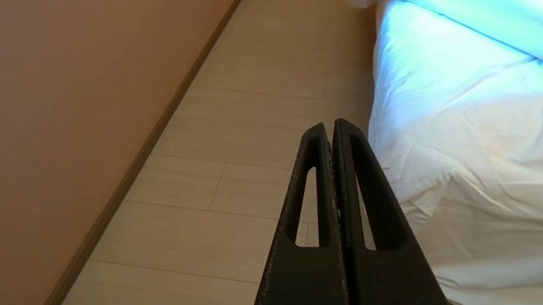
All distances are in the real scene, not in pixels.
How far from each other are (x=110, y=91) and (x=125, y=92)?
7.4 centimetres

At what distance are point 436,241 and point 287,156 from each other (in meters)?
0.734

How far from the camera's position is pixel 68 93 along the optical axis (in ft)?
2.830

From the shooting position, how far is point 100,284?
932 millimetres

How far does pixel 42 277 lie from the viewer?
2.802ft

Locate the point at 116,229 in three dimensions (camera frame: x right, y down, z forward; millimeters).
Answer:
(-413, 207, 1037)

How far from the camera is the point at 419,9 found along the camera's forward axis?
0.730m

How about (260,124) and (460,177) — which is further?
(260,124)

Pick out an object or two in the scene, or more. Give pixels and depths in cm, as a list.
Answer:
- pale plank floor (252, 110): 139.1 cm
- duvet (503, 3): 58.9 cm
- bed (503, 215): 46.0 cm

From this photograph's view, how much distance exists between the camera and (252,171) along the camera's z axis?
117.9cm

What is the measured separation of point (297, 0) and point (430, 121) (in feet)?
5.793

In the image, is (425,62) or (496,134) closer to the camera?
(496,134)

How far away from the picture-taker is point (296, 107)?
4.611ft

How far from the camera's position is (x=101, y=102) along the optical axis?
3.214 feet

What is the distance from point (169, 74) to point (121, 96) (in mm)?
298

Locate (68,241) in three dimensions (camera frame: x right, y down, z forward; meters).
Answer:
(-0.476, 0.209, 0.918)

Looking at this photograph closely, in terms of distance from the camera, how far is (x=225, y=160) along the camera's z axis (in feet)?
3.982

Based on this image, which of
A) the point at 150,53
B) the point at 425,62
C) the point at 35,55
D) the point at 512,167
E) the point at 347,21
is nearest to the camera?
the point at 512,167
